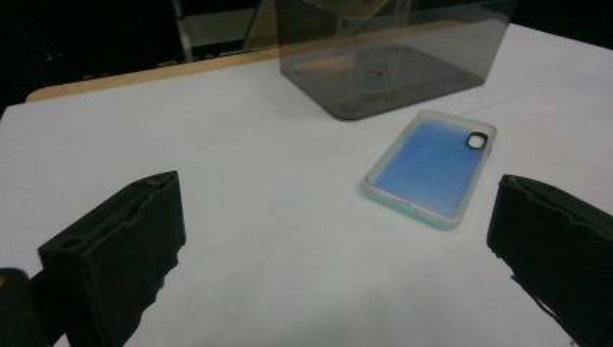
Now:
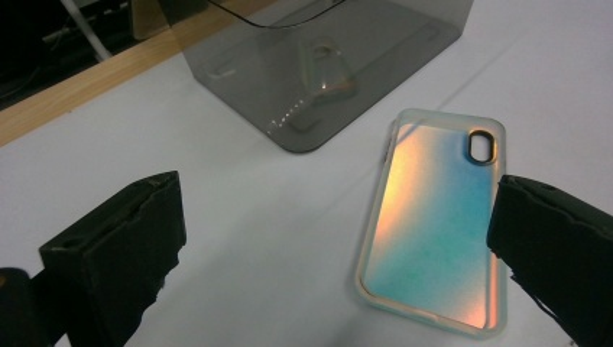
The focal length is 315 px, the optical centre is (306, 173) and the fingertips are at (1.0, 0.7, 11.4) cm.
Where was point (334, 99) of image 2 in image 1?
[376, 99]
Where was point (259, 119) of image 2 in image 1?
[320, 98]
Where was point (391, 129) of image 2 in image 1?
[412, 120]
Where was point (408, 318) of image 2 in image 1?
[394, 209]
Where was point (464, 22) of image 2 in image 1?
[486, 77]
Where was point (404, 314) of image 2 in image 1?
[391, 205]
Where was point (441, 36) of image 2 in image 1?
[467, 81]
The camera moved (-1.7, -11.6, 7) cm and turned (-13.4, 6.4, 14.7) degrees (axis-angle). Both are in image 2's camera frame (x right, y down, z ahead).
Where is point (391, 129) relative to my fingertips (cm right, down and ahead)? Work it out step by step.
In image 1: (412, 120)
Lens distortion: small
Without the rotation = (412, 120) rotated by (13.4, -6.4, -14.7) degrees = (354, 20)
Disparity in y = 20 - 129 = -109 px
Pixels from centre = 20 - 173 = -153 px
Depth = (focal length * move down - pixels from centre * move ahead) / disparity = (315 * (-11.6) - (-153) * 7) / (-109) = (-3654 - (-1071)) / (-109) = -2583 / (-109) = 23.7 cm
Right of the camera = (x - centre x) * depth / focal length = (391 - 306) * 23.7 / 315 = 6.4 cm
Down from the camera = (y - centre y) * depth / focal length = (129 - 173) * 23.7 / 315 = -3.3 cm
From the fingertips = (right, down, depth) - fingertips = (6.4, -3.3, 23.7) - (1.0, 0.7, 11.4) = (5.4, -4.0, 12.3) cm
Between the fingers? no
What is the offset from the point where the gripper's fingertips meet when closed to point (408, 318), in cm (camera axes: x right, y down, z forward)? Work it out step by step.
In image 1: (394, 209)
Lens distortion: small
Without the rotation = (394, 209) rotated by (13.4, -6.4, -14.7) degrees = (355, 117)
Disparity in y = 117 - 318 = -201 px
Pixels from centre = 117 - 173 = -56 px
Depth = (focal length * move down - pixels from centre * move ahead) / disparity = (315 * (-11.6) - (-56) * 7) / (-201) = (-3654 - (-392)) / (-201) = -3262 / (-201) = 16.2 cm
Right of the camera = (x - centre x) * depth / focal length = (408 - 306) * 16.2 / 315 = 5.2 cm
Down from the camera = (y - centre y) * depth / focal length = (318 - 173) * 16.2 / 315 = 7.5 cm
From the fingertips = (right, down, depth) - fingertips = (5.2, 7.5, 16.2) - (1.0, 0.7, 11.4) = (4.2, 6.8, 4.8) cm
Between the fingers? no
